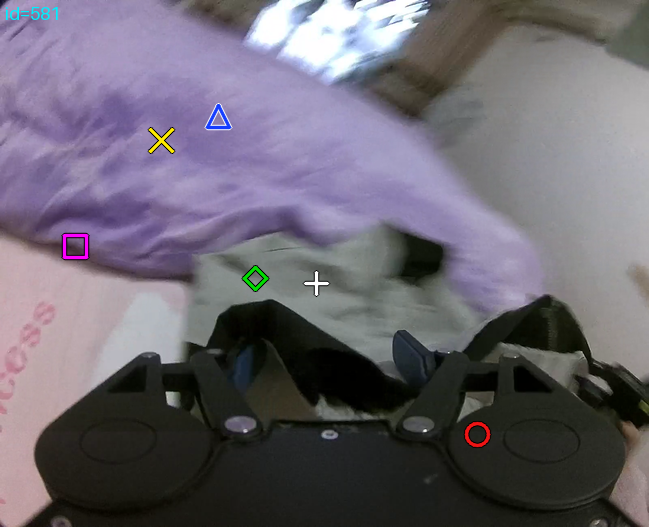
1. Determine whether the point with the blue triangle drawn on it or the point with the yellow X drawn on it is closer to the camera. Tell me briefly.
The point with the yellow X drawn on it is in front.
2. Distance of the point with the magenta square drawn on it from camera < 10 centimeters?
No.
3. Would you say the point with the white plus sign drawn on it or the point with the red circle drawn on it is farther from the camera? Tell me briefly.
The point with the white plus sign drawn on it lies farther out.
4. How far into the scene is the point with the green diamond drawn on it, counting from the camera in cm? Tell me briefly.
Approximately 30.7 centimeters.
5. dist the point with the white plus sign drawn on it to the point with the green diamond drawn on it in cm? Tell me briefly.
Best guess: 7.7 centimeters.
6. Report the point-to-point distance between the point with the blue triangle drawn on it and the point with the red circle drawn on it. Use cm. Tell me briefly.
I get 49.8 centimeters.
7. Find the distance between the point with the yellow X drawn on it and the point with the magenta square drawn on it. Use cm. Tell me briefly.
Roughly 18.4 centimeters.
